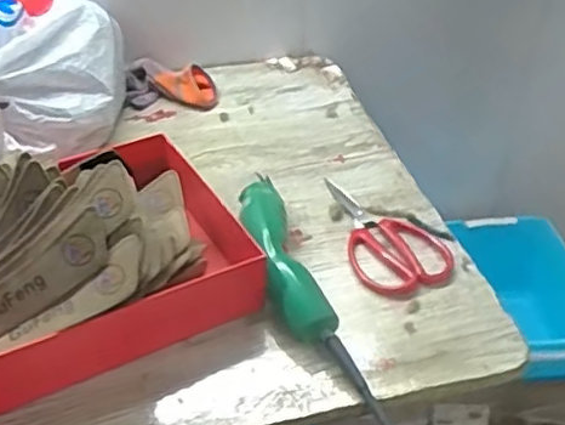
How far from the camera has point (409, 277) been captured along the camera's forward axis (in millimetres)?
749

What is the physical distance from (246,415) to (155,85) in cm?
57.0

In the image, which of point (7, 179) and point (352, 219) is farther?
point (352, 219)

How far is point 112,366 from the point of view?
2.117ft

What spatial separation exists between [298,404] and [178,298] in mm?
134

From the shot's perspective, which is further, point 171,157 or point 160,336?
point 171,157

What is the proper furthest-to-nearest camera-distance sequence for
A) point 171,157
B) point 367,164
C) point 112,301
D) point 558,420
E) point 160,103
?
point 558,420 → point 160,103 → point 367,164 → point 171,157 → point 112,301

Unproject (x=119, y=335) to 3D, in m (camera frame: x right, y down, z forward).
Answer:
(-0.138, 0.104, 0.630)

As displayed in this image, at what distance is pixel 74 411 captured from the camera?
613mm

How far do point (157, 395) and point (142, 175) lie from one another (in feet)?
0.898

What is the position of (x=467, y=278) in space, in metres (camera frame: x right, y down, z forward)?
(0.182, 0.065, 0.751)

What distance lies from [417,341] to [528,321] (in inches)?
32.34

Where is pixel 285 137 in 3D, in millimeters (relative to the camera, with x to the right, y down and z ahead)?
(4, -96, 948)

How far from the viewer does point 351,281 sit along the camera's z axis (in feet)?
2.447

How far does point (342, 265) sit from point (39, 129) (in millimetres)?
384

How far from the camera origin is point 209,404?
623 millimetres

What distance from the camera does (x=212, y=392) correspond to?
63.2 centimetres

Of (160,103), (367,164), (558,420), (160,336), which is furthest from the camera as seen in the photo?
(558,420)

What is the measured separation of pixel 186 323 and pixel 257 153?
1.016 ft

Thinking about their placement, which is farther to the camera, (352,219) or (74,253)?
(352,219)

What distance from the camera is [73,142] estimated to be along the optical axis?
868 mm

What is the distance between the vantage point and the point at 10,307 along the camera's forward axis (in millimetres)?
613

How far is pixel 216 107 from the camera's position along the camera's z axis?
1.014 m
